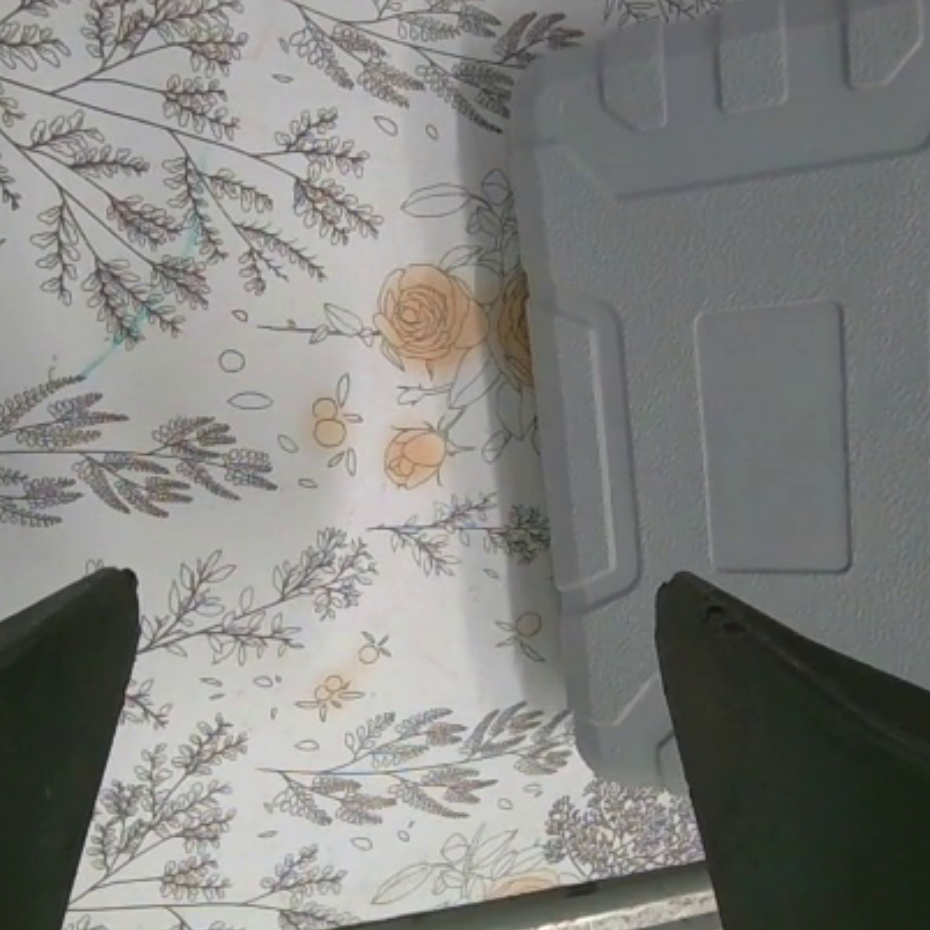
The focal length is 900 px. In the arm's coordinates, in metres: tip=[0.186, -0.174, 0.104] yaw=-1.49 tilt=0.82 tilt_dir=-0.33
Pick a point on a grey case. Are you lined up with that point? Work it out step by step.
Grey case: pixel (792, 202)
Where the gripper would land if it went straight down: (252, 503)
Gap right in the picture ≈ 0.103 m
Gap up in the picture ≈ 0.072 m
Picture right, in the arm's axes = (cos(yaw), sin(yaw)) = (cos(-1.49), sin(-1.49)) = (0.081, -0.997)
Picture up, in the arm's axes = (-sin(yaw), cos(yaw)) = (0.997, 0.081)
Move = gap right · picture right + gap up · picture up = 0.103 · (0.081, -0.997) + 0.072 · (0.997, 0.081) = (0.080, -0.097) m
Goal = tip + move = (0.186, -0.174) + (0.080, -0.097) = (0.266, -0.271) m
Length of the move = √(0.080² + (-0.097)²) = 0.126 m
Lined up (within 0.02 m)? 0.126 ≥ 0.02, so no
